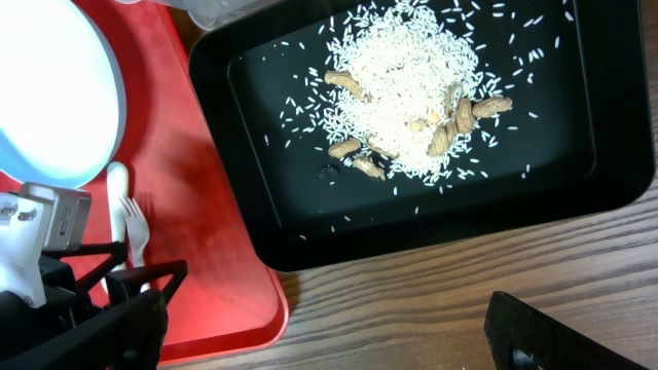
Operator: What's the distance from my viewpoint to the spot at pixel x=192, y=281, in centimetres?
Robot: 33.1
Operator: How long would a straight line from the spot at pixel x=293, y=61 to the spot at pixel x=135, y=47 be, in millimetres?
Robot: 141
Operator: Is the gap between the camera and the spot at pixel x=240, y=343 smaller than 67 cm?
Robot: Yes
